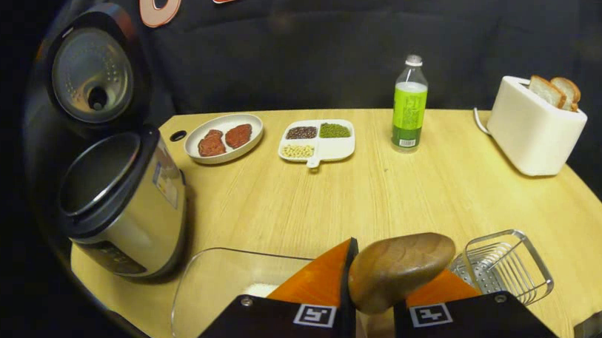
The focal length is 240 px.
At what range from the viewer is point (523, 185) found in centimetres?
28.7

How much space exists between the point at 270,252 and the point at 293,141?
0.285 m

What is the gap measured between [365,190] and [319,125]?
247mm

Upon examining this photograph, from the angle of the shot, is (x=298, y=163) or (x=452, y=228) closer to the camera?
(x=452, y=228)

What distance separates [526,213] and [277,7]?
75.7 cm

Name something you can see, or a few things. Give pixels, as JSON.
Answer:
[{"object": "wire chopstick holder", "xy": [506, 264]}, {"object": "clear glass container", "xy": [220, 283]}]

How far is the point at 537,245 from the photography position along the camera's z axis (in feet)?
0.635

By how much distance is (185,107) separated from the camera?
2.625ft

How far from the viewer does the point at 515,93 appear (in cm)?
30.1

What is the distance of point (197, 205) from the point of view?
0.425 meters

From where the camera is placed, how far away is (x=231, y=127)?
63.2cm

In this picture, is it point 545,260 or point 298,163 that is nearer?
point 545,260

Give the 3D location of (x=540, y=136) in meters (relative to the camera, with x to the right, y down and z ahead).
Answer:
(0.390, -0.048, 0.243)

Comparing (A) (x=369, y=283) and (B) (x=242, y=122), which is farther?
(B) (x=242, y=122)

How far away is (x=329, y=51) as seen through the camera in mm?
560

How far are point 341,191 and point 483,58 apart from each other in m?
0.581

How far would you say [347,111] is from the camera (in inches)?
25.00

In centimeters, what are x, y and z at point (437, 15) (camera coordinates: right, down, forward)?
(31.8, -44.5, 40.8)
